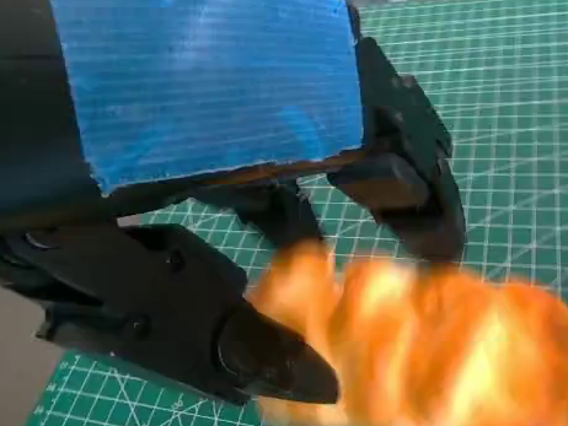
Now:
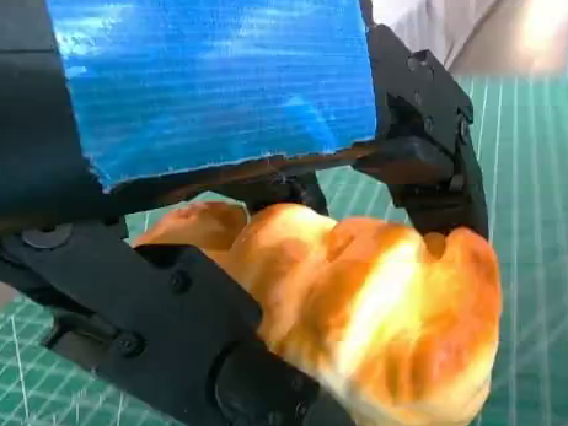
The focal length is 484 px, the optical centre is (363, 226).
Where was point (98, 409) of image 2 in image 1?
[202, 421]
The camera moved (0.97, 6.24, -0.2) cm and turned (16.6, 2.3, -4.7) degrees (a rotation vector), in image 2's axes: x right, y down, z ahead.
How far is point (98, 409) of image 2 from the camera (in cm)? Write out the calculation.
Match in image 1: (202, 421)
Lens distortion: small
Corrected for the turn = (202, 421) rotated by (-16.6, -2.3, 4.7) degrees = (123, 598)
Shift in y = 598 - 409 = 189 px
Pixels from centre = 598 - 226 = 372 px
Depth = (focal length × move down - pixels from centre × move ahead) / shift = (484 × 6.24 - 372 × (-0.2)) / 189 = (3020.16 - (-74.4)) / 189 = 3094.56 / 189 = 16.4 cm
